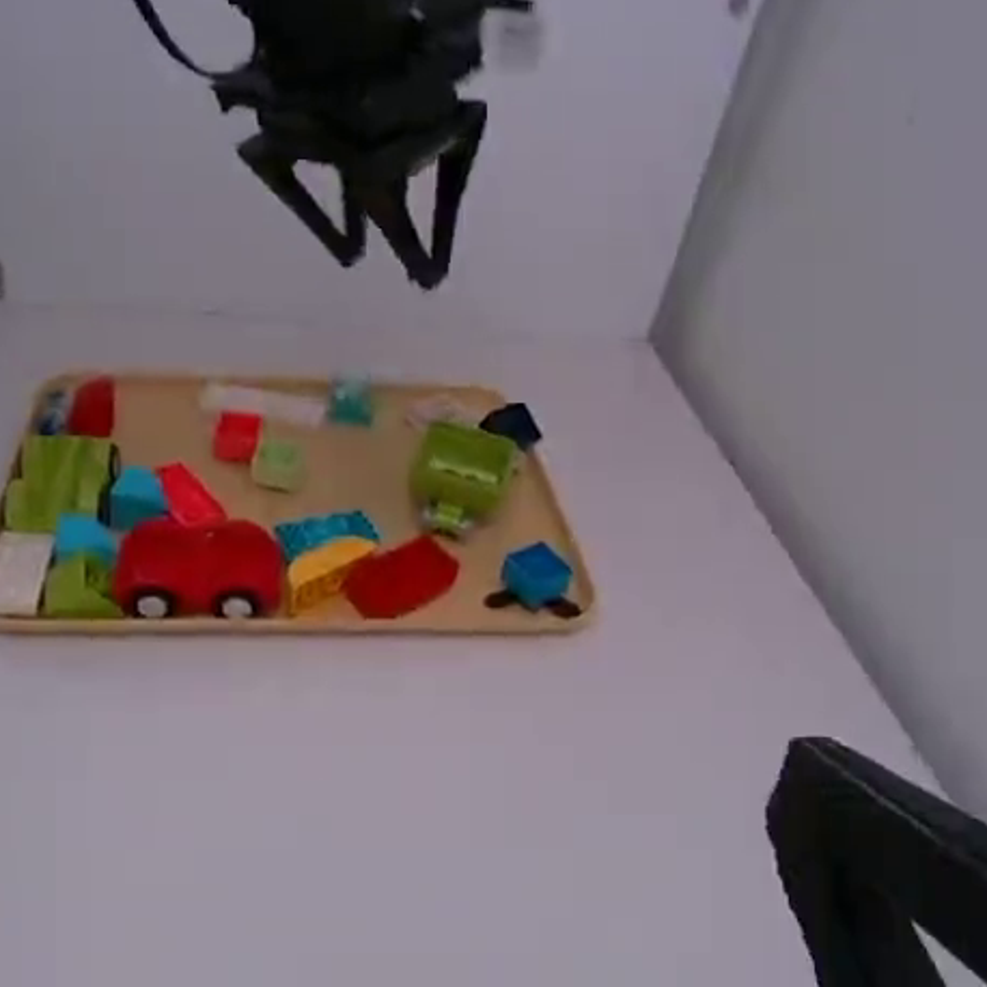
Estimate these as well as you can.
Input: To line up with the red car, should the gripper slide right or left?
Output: left
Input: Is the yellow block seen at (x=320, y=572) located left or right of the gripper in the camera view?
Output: left
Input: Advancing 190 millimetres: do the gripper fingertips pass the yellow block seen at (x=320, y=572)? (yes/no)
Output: No.
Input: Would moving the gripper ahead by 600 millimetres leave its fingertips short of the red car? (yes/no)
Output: No.
